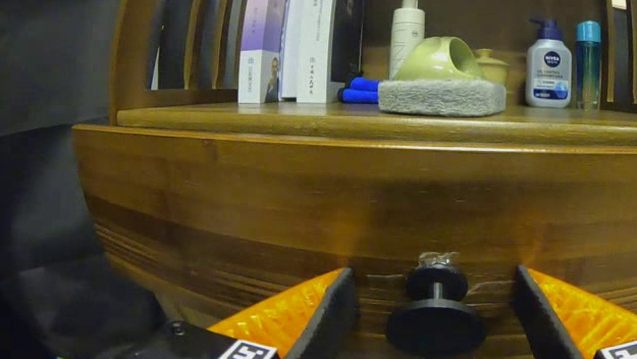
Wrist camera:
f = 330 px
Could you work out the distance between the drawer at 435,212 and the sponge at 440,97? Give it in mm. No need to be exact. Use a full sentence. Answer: distance from the drawer at 435,212 to the sponge at 440,97 is roughly 76 mm
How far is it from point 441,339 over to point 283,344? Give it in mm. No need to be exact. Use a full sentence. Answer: A straight line from point 441,339 to point 283,344 would be 63 mm long.
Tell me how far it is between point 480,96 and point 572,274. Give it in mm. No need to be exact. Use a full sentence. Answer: The distance of point 480,96 from point 572,274 is about 120 mm.
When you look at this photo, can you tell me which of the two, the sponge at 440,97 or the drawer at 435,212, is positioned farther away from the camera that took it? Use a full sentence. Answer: Of the sponge at 440,97 and the drawer at 435,212, the one with the larger depth is the sponge.
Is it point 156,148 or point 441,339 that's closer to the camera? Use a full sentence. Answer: Of point 156,148 and point 441,339, nearest the camera position is point 441,339.
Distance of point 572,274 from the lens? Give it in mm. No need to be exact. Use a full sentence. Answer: The distance from the camera to point 572,274 is 120 mm.
